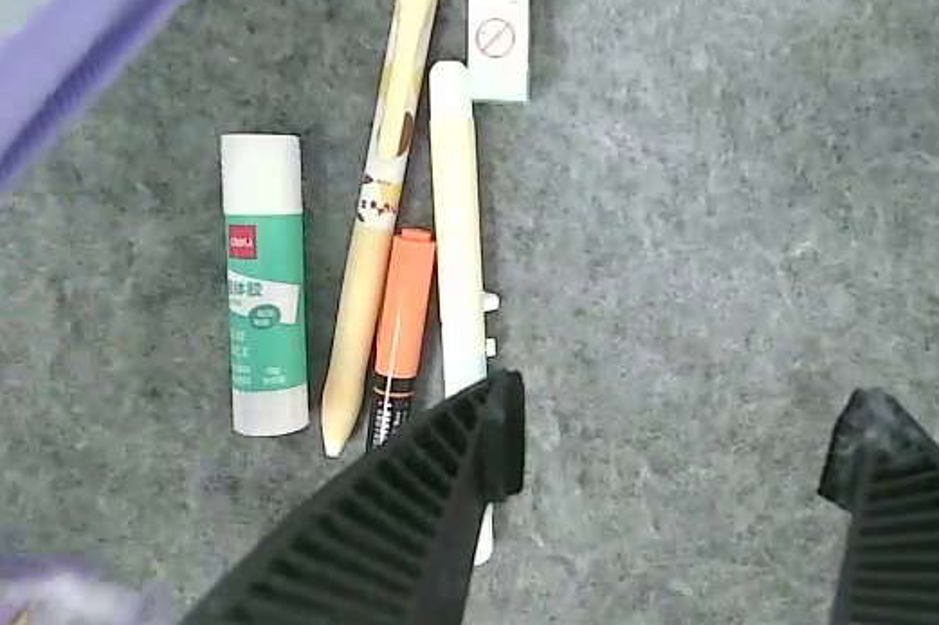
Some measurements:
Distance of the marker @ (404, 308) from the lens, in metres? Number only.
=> 0.224
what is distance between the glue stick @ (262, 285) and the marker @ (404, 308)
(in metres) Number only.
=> 0.037
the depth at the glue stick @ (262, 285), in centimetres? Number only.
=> 21.7
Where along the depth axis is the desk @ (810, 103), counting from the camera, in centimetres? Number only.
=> 23.0
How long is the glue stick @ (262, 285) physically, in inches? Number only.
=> 3.2
